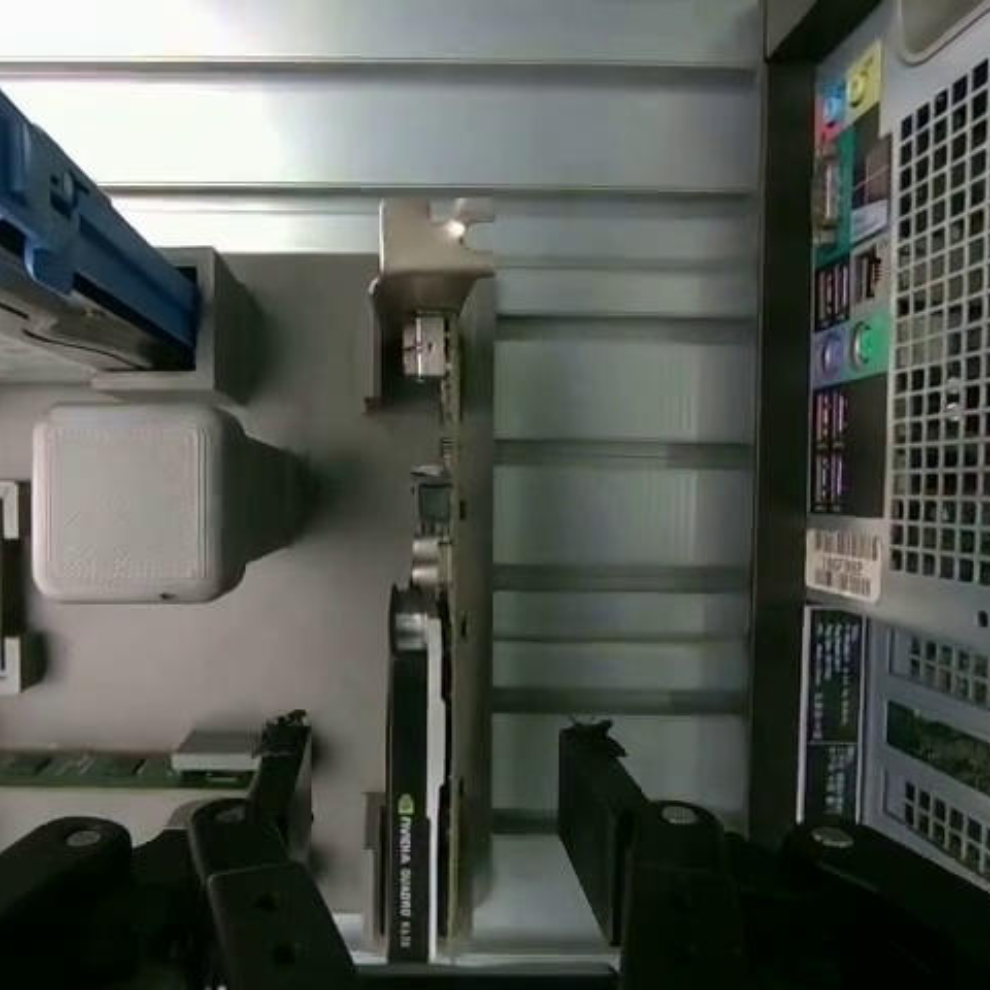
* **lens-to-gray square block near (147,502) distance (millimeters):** 114
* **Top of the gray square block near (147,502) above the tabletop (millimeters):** 143
